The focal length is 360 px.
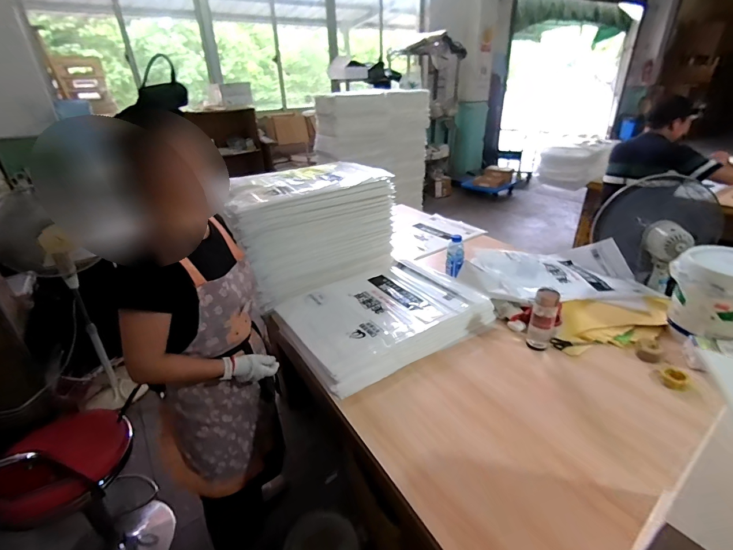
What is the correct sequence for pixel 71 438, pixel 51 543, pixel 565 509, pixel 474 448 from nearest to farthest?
pixel 565 509 < pixel 474 448 < pixel 71 438 < pixel 51 543

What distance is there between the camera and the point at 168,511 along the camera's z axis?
58.52 inches

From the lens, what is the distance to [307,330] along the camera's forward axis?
1.14 meters

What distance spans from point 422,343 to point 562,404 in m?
0.40

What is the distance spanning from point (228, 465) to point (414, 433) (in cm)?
57.6

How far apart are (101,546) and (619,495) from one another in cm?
175.6

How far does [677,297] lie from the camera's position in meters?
1.10

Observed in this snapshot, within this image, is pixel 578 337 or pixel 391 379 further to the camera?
pixel 578 337

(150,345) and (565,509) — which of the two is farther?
(150,345)

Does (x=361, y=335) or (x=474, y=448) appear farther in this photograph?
(x=361, y=335)

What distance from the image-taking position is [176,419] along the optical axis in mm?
1017

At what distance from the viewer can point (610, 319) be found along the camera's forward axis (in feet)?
3.92

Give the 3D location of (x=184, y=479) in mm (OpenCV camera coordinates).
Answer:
(-524, 589, 1050)

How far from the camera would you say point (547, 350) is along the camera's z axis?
3.607 ft

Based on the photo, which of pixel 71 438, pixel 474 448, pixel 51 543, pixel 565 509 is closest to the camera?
pixel 565 509

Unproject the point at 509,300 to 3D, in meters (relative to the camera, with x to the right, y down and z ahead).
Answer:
(0.493, 0.088, 1.249)

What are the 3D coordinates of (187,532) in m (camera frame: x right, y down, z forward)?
(-0.646, 0.927, 1.311)

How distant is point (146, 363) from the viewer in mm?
827

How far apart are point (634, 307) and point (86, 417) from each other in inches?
70.80

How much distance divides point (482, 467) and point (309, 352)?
53.4cm

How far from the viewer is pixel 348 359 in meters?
1.01

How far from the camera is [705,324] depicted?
40.92 inches

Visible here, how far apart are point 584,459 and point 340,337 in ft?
2.19
